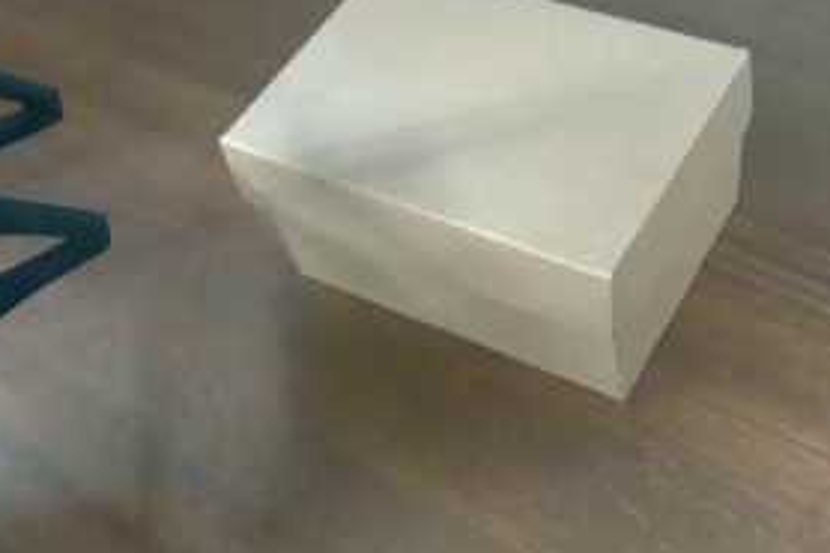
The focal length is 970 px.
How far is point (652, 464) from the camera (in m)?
0.436
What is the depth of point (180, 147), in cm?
58.6
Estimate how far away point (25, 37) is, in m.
0.665
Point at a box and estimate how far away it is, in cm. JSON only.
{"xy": [485, 147], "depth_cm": 40.7}
